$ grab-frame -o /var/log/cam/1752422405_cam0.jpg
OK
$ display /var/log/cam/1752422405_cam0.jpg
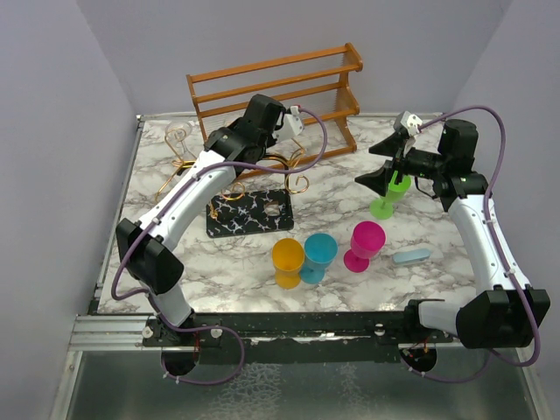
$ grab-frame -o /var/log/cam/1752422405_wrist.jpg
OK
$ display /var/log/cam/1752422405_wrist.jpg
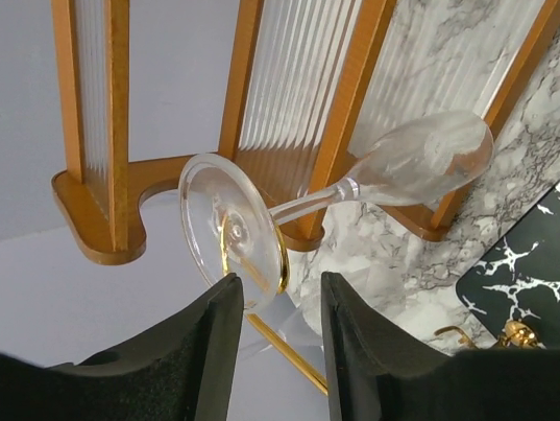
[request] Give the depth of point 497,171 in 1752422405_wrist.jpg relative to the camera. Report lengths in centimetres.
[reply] Roughly 35.2 cm.
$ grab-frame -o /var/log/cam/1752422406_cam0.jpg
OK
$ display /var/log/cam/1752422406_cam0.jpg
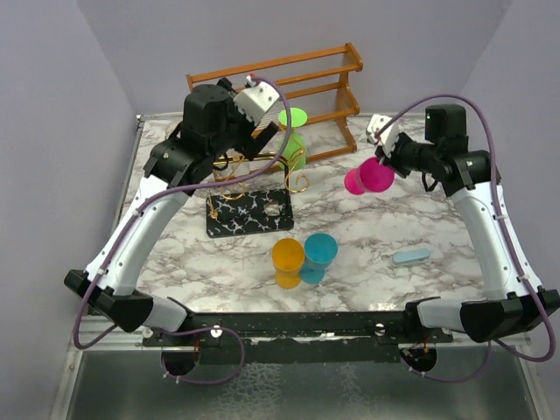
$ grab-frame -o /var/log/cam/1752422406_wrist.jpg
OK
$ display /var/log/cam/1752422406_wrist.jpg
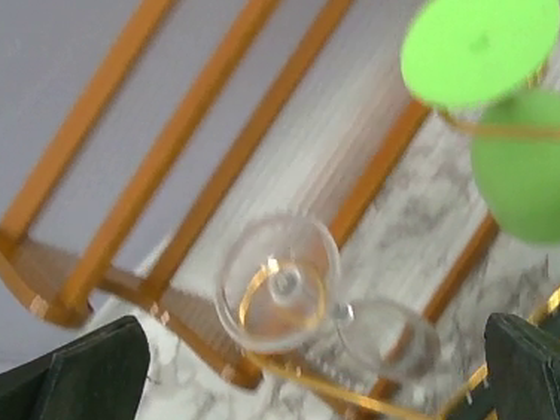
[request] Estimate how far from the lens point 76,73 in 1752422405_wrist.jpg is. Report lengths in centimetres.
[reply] About 27.6 cm from the camera.
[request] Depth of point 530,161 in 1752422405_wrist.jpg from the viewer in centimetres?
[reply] It's about 32.9 cm away.
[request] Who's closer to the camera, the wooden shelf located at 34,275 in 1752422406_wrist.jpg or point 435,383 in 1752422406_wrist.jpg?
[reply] Going with the wooden shelf located at 34,275 in 1752422406_wrist.jpg.
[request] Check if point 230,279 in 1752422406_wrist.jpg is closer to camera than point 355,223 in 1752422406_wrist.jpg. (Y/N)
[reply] Y
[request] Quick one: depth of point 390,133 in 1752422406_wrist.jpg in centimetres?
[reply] The depth is 42.3 cm.
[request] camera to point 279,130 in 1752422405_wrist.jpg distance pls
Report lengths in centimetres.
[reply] Close to 34.4 cm.
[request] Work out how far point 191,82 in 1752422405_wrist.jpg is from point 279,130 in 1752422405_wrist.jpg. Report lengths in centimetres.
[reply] About 25.8 cm.
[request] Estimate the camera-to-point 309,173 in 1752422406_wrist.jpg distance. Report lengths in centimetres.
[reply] Somewhere near 56.3 cm.
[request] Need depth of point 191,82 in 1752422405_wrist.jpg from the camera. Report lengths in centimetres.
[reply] 55.2 cm from the camera.
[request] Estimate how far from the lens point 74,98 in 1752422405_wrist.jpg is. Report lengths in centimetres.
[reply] Approximately 28.6 cm.
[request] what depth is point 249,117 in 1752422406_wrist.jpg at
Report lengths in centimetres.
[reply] Roughly 52.7 cm.
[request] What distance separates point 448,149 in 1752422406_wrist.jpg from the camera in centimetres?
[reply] The camera is 57.1 cm from point 448,149 in 1752422406_wrist.jpg.
